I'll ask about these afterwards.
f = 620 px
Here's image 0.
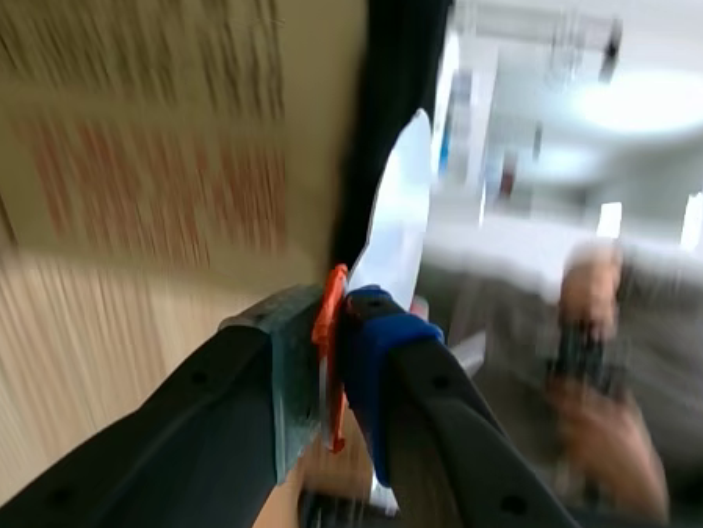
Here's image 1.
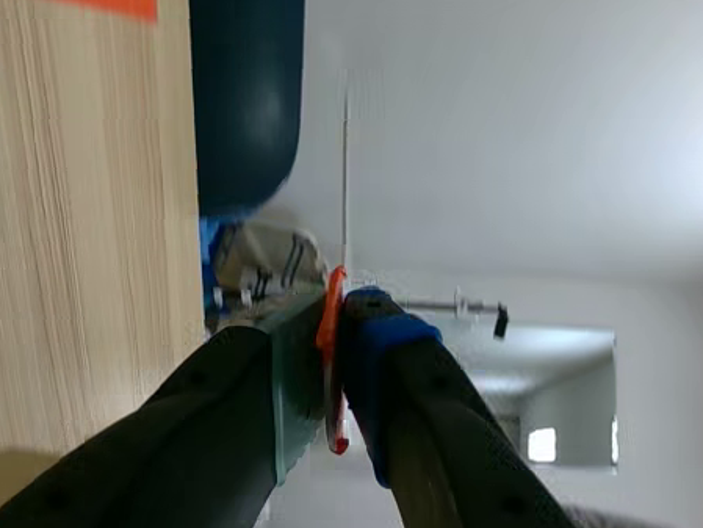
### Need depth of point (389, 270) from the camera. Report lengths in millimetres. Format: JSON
{"answer_mm": 2675}

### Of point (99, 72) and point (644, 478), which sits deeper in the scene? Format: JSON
{"answer": "point (644, 478)"}

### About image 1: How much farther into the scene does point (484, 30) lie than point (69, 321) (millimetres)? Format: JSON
{"answer_mm": 950}

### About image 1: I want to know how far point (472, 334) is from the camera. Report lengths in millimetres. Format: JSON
{"answer_mm": 2643}

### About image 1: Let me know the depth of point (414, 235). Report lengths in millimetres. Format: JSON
{"answer_mm": 2320}

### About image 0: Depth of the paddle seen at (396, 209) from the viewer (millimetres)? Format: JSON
{"answer_mm": 149}

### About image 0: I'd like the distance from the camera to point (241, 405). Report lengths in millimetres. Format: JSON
{"answer_mm": 85}

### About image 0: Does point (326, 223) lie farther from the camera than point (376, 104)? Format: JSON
{"answer": true}

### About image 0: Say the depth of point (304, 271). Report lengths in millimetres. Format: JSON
{"answer_mm": 157}

